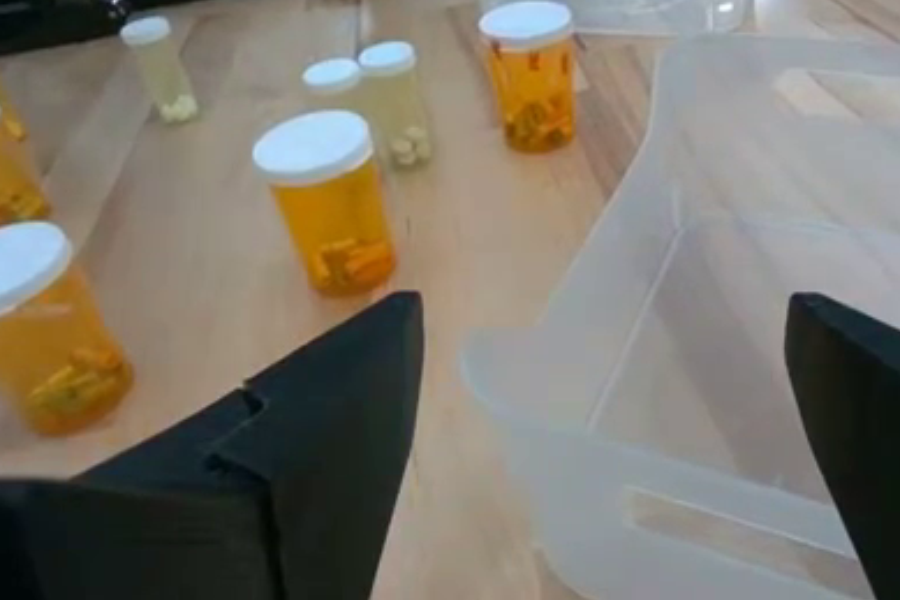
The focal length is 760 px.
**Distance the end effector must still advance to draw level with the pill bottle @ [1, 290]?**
The pill bottle @ [1, 290] is 4.3 in ahead.

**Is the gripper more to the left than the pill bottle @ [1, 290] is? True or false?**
False.

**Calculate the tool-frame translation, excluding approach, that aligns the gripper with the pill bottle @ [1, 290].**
The gripper should go 7.0 in to the left and 2.1 in down.

